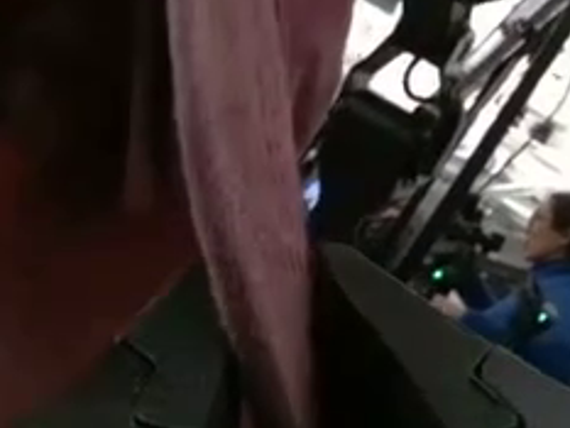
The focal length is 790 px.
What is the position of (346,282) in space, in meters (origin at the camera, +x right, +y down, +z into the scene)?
(0.007, 0.008, 0.094)

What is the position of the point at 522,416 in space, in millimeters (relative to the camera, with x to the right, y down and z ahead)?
(18, 16, 65)

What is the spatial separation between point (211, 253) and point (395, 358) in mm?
22

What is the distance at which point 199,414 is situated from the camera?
2.47 inches

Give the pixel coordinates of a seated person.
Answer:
(549, 297)

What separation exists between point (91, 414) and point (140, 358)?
11 millimetres

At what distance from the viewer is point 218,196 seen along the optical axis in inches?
3.29

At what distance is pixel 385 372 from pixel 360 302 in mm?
11

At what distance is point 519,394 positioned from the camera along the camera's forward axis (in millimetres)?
68

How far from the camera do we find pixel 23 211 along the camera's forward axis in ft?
0.485

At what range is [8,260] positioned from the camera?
0.480 ft

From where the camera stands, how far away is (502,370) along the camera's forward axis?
0.239 feet

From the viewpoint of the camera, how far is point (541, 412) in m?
0.066

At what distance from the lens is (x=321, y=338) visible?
0.098 meters
